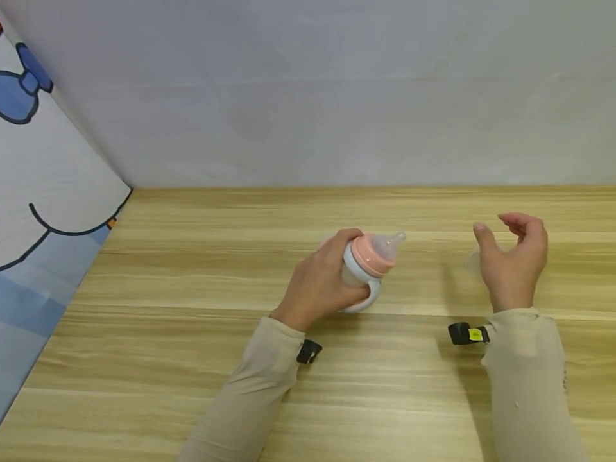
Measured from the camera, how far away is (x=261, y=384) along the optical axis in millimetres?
351

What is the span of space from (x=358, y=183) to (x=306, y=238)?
0.594ft

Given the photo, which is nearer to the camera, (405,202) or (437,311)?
(437,311)

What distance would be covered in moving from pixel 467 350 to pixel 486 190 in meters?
0.352

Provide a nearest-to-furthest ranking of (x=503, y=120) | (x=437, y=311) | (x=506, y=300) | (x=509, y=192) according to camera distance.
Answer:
(x=506, y=300) → (x=437, y=311) → (x=503, y=120) → (x=509, y=192)

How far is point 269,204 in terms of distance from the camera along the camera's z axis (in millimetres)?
669

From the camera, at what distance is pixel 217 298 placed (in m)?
0.537

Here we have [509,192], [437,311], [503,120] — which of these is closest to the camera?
[437,311]

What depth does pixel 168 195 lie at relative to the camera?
70.2 cm

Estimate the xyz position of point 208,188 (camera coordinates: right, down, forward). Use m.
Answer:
(-0.217, -0.103, 0.714)

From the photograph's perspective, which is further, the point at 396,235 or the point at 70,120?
the point at 70,120

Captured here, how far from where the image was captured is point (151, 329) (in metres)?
0.513

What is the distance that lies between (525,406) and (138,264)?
1.999 feet

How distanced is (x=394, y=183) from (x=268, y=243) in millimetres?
293

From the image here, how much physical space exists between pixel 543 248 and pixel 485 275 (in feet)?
0.264

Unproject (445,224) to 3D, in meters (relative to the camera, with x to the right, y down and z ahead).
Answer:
(0.248, -0.014, 0.588)

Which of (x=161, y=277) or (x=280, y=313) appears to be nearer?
(x=280, y=313)

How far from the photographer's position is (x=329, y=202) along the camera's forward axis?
0.660 m

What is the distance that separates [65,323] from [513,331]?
649 mm

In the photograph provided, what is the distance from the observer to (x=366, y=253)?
396mm

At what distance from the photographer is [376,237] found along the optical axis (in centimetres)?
40.1

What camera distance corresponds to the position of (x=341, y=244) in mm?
407

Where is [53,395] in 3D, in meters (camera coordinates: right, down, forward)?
(-0.359, 0.258, 0.462)
